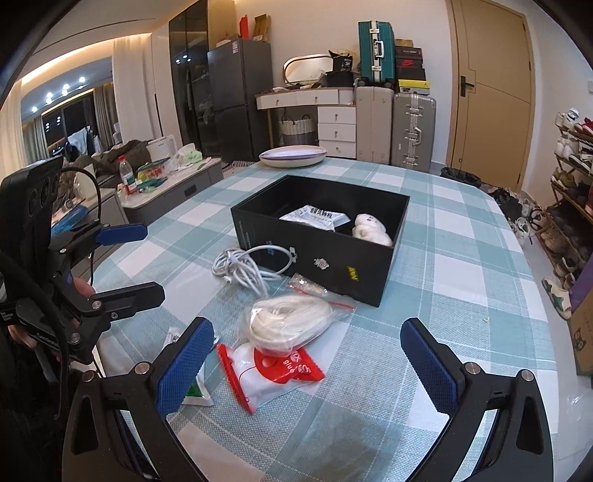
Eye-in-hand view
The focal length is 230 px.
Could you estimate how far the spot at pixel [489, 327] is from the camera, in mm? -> It's roughly 179 mm from the lens.
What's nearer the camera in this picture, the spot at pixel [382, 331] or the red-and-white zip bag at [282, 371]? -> The red-and-white zip bag at [282, 371] is nearer the lens.
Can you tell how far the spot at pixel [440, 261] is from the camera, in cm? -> Maybe 26.6 cm.
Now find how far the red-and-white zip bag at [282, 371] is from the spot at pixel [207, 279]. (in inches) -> Approximately 6.4 in.
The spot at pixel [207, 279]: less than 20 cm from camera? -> no
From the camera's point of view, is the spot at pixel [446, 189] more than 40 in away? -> no
